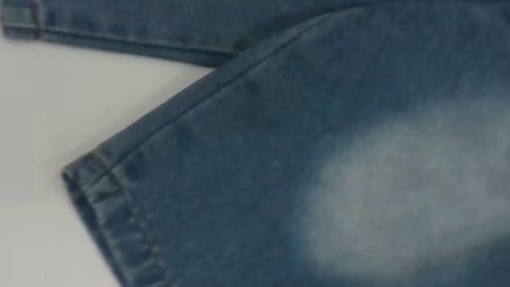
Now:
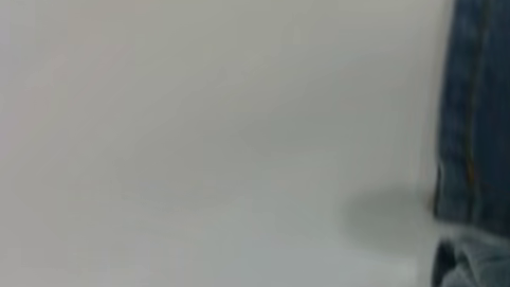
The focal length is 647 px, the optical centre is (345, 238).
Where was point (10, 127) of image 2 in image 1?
out of view
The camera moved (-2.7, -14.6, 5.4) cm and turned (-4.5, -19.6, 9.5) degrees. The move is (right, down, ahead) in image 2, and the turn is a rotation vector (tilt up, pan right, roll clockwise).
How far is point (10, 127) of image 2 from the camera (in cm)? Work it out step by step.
Match in image 1: out of view, so can't triangulate
Estimated depth ≈ 29.9 cm
